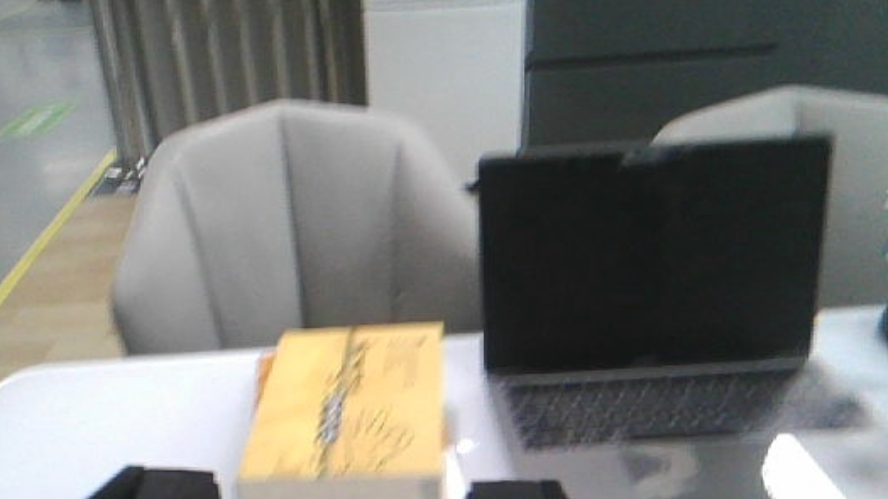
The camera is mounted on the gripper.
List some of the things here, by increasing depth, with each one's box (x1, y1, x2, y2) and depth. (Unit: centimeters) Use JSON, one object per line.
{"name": "gray chair", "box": [655, 86, 888, 306], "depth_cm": 99.5}
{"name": "gray chair", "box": [113, 101, 480, 354], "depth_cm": 109.0}

